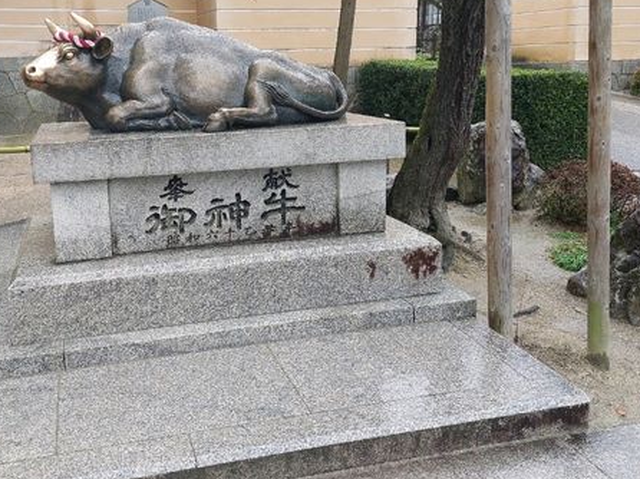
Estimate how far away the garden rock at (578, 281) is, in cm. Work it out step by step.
Endpoints: (583, 267), (583, 298)
Real size ~ 24.8 cm
Size in the image = 298 - 267 = 31 px
Focal length ~ 670 px
Distance = focal length * real size / size in the image = 670 * 24.8 / 31 = 536.0 cm
